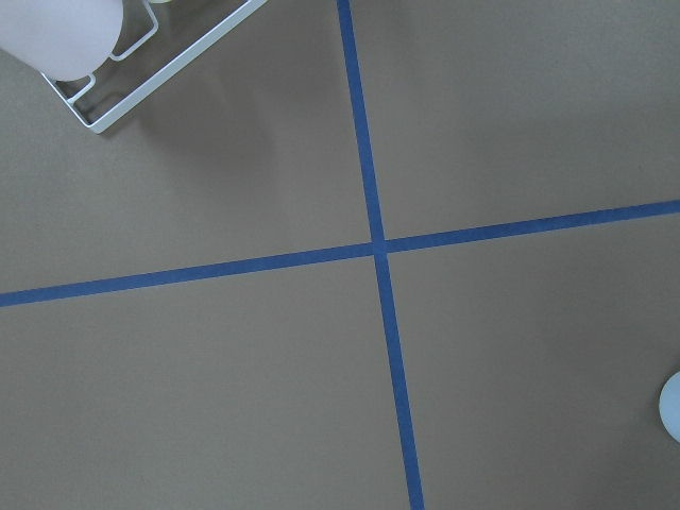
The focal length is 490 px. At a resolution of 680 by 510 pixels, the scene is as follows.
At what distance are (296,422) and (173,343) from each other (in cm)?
10.9

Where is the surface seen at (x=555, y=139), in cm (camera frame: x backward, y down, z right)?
(-37.8, -9.0, 16.4)

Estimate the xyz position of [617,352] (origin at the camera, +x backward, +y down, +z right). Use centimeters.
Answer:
(-36.1, 6.9, 20.3)

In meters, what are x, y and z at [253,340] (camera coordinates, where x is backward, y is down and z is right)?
(-0.369, 0.062, -0.065)

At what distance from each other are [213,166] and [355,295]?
14.9 cm

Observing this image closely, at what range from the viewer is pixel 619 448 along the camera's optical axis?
13.97 inches

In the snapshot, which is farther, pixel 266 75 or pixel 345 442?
pixel 266 75

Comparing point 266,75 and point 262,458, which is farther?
point 266,75

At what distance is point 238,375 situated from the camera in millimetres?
367

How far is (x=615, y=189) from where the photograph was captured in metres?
0.37

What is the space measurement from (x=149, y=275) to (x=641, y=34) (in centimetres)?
42.5

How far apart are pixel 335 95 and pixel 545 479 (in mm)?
326

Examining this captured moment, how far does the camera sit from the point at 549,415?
0.36m

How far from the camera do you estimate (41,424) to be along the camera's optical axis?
0.37 metres

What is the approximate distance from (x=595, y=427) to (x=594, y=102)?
24.4cm

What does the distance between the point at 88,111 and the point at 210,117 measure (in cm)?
9.7

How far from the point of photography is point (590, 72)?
38.3 cm

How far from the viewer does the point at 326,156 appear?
1.251 feet

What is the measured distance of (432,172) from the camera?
37.8cm

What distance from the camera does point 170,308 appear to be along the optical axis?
1.225 feet
